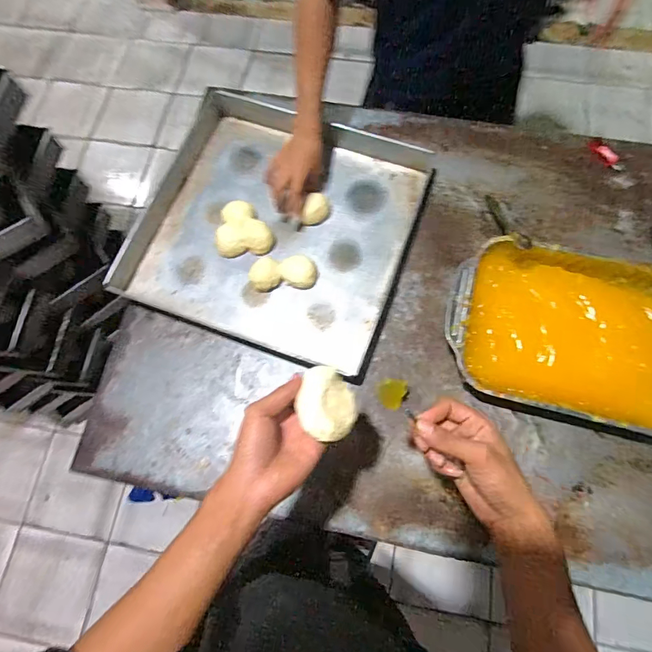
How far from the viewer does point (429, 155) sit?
0.809m

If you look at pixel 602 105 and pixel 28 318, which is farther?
pixel 602 105

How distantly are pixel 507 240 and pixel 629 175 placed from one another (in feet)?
1.089

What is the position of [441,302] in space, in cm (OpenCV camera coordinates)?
(20.7, -4.3, 74.2)

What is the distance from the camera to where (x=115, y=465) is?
0.672 metres

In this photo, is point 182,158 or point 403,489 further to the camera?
point 182,158

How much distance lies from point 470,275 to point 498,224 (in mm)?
175

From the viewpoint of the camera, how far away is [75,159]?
5.585 feet

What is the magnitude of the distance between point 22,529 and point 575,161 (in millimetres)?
1864

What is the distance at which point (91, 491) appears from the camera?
1.382 meters

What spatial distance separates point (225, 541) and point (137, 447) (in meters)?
0.388

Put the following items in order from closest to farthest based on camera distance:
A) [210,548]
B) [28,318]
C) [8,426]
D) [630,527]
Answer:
1. [210,548]
2. [630,527]
3. [28,318]
4. [8,426]

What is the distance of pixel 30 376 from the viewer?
3.396ft

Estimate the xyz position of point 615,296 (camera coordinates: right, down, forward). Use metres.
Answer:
(0.470, -0.048, 0.671)

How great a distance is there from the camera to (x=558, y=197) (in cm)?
80.1

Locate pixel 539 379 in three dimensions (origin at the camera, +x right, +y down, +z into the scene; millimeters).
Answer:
(335, 84, 649)

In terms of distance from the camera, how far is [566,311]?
65.6 centimetres

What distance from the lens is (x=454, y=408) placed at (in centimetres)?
43.9

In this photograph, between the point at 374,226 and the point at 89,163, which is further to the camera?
the point at 89,163

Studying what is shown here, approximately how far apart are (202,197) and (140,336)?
294 mm

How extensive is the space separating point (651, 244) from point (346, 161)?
23.50 inches

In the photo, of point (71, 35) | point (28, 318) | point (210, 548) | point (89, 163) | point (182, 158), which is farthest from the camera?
point (71, 35)

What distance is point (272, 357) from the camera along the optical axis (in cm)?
72.9
